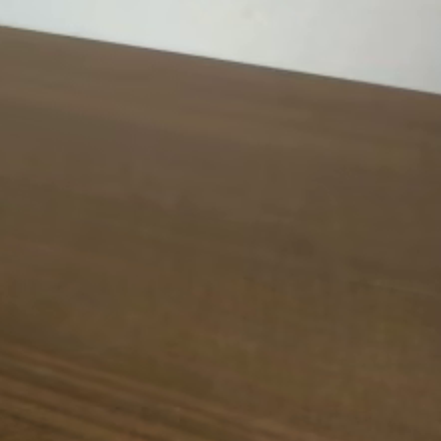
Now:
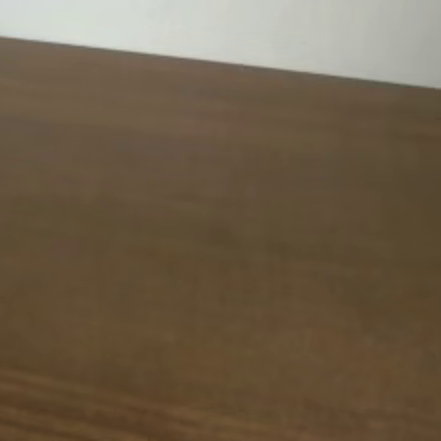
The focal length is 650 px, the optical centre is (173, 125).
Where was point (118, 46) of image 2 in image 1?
[196, 52]
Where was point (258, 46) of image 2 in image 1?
[337, 57]
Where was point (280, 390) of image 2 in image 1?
[363, 409]
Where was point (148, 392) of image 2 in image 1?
[230, 400]
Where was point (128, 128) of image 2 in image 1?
[207, 134]
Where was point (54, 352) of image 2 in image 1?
[137, 353]
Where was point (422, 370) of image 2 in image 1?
out of view
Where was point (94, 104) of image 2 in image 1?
[173, 109]
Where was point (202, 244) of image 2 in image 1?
[282, 255]
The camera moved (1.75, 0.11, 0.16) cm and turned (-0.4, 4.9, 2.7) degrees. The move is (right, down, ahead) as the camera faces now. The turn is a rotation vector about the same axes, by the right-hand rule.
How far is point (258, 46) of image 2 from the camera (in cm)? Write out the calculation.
In image 1: (337, 57)
Lens distortion: small
Corrected for the turn = (337, 57) rotated by (0.4, -4.9, -2.7) degrees = (276, 47)
Disparity in x = 276 − 258 = 18 px
Pixels from centre = 276 − 173 = 103 px
Depth = (focal length × move right − pixels from centre × move ahead) ÷ disparity = (650 × 1.75 − 103 × 0.16) ÷ 18 = (1137.5 − 16.48) ÷ 18 = 1121.02 ÷ 18 = 62.3 cm
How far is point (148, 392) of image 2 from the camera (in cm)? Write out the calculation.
In image 1: (230, 400)
Lens distortion: small
Corrected for the turn = (230, 400) rotated by (0.4, -4.9, -2.7) degrees = (187, 392)
Disparity in x = 187 − 148 = 39 px
Pixels from centre = 187 − 173 = 14 px
Depth = (focal length × move right − pixels from centre × move ahead) ÷ disparity = (650 × 1.75 − 14 × 0.16) ÷ 39 = (1137.5 − 2.24) ÷ 39 = 1135.26 ÷ 39 = 29.1 cm
